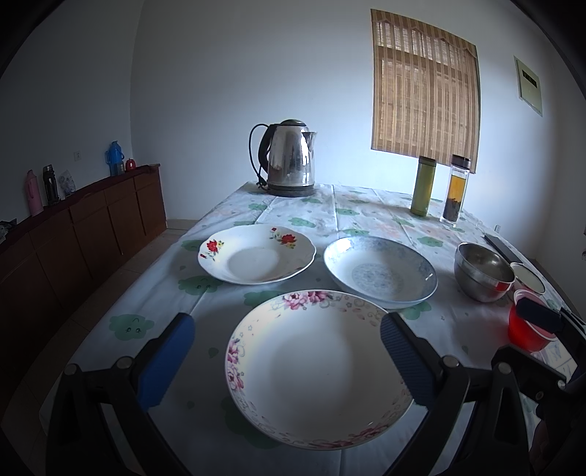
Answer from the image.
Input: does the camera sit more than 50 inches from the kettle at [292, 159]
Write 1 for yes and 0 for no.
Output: 0
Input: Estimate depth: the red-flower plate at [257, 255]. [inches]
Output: about 14.6 inches
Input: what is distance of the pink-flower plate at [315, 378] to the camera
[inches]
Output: about 7.2 inches
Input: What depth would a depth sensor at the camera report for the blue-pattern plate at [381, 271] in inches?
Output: about 13.1 inches
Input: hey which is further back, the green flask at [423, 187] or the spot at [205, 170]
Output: the spot at [205, 170]
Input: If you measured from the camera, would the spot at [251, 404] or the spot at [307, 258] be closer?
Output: the spot at [251, 404]
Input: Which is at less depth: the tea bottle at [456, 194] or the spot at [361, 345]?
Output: the spot at [361, 345]
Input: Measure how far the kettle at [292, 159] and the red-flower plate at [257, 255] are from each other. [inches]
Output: about 16.4 inches
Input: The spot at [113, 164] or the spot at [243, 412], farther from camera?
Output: the spot at [113, 164]
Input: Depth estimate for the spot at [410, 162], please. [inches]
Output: about 66.8 inches
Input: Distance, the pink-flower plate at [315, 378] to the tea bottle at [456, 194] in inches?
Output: about 25.6 inches
